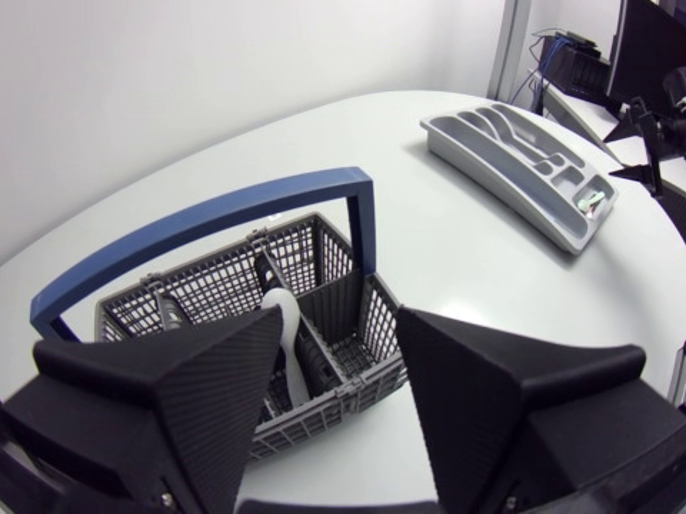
From the lens, the surface at 476,120 is about 58.4 cm away.
The surface at 483,37 lies at roughly 92.9 cm from the camera.
Comparing how far the surface at 215,164 and the surface at 339,113 are from the camera, the nearer is the surface at 215,164.
